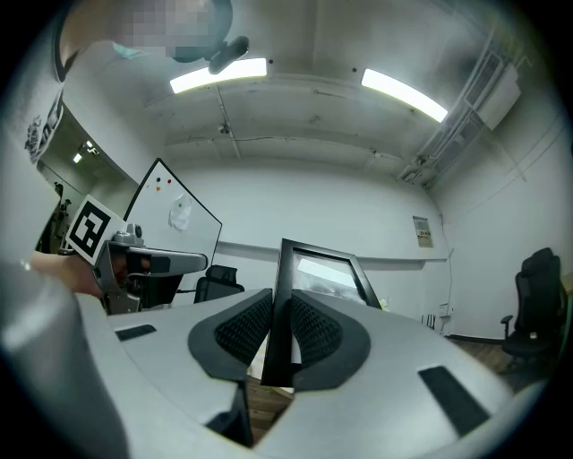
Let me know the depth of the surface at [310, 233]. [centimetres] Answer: 173.5cm.
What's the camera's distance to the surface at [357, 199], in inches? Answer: 75.6in.
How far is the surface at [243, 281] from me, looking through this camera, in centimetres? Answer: 166.4cm.
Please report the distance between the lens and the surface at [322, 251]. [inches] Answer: 6.1in.
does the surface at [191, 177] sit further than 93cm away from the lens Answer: Yes.
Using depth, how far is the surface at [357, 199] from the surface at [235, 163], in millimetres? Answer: 2171mm.
